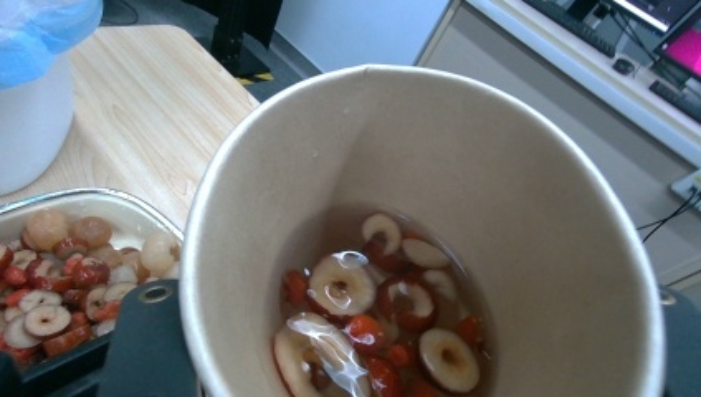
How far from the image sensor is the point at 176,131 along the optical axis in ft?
1.441

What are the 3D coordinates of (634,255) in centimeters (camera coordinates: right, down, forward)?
(5.0, 1.0, 6.3)

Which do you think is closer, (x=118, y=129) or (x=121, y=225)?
(x=121, y=225)

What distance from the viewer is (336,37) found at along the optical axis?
1605 mm

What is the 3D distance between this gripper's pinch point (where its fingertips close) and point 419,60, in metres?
1.445

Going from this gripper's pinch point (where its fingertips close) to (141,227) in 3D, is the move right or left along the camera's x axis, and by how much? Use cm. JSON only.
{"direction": "left", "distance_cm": 13.7}

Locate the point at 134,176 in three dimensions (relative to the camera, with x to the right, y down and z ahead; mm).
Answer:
(-226, -23, 376)

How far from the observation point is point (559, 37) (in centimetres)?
113.7

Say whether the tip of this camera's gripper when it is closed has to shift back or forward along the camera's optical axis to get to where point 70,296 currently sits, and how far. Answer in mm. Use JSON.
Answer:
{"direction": "forward", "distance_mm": 58}

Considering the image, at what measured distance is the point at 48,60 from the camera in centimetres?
25.1

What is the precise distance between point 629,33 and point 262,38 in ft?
4.904

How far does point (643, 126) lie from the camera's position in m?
1.018

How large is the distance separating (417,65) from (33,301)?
145.8 cm

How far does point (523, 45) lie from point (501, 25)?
0.096 metres

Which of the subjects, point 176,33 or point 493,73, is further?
point 493,73

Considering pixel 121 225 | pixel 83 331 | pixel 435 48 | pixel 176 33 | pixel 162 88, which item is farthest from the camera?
pixel 435 48

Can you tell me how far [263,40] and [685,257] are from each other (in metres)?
1.740

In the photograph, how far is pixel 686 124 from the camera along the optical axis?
3.362 feet

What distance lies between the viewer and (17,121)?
0.275 meters

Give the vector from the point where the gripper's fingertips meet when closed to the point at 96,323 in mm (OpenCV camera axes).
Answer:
(-128, 53, 56)

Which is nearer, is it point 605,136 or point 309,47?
point 605,136

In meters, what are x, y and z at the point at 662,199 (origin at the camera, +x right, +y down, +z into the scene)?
(0.953, 0.004, 1.086)

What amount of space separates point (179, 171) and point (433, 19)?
4.004 ft

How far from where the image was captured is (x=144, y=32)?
1.775 ft

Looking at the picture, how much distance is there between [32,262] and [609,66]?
143.3 centimetres

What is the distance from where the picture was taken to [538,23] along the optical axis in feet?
3.743

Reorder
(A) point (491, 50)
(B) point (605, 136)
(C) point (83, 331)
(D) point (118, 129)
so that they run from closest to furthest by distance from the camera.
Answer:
(C) point (83, 331) → (D) point (118, 129) → (B) point (605, 136) → (A) point (491, 50)
